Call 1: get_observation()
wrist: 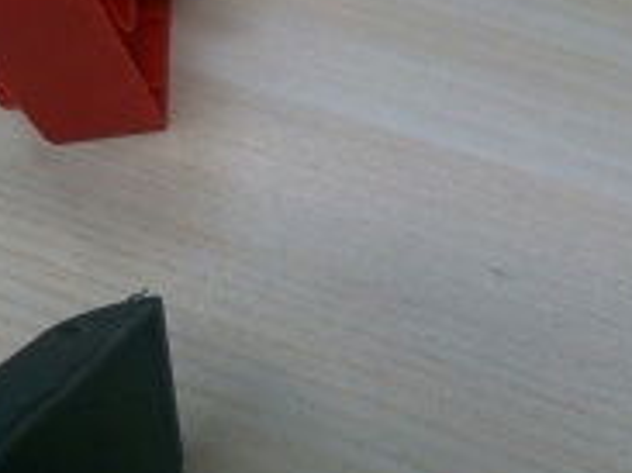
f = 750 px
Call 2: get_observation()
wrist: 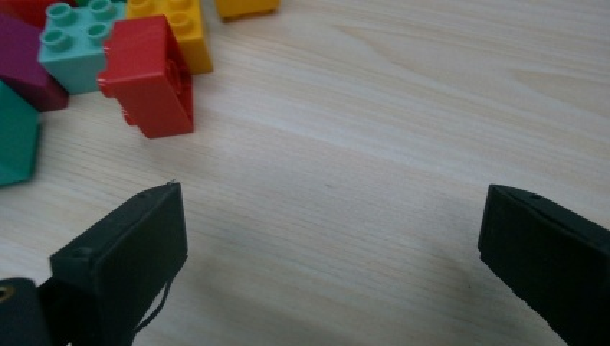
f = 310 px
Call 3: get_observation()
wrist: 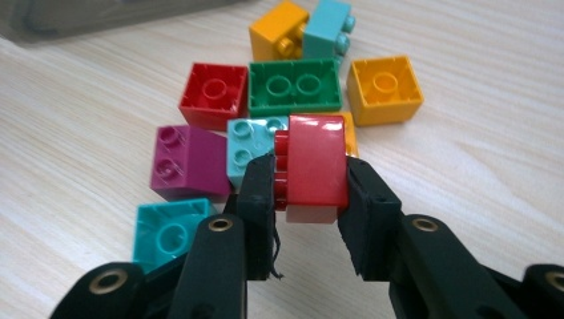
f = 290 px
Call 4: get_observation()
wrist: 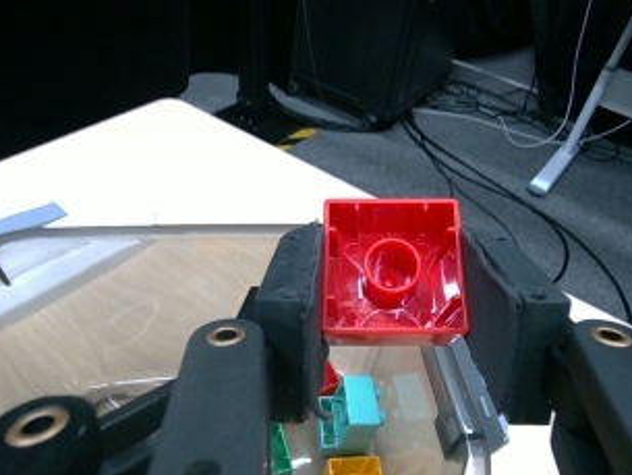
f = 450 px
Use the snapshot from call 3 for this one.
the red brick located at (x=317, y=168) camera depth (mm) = 81
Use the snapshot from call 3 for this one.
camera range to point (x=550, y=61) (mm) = 186
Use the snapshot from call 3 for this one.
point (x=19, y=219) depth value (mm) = 151
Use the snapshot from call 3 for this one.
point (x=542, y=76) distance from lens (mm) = 182
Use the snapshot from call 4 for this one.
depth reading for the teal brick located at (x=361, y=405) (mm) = 260
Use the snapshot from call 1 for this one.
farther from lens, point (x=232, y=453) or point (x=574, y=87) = point (x=574, y=87)
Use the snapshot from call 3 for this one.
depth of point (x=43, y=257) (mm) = 143
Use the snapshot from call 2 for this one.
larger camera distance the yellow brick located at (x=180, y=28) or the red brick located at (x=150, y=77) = yellow brick
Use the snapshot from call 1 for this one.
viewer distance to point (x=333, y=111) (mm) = 127
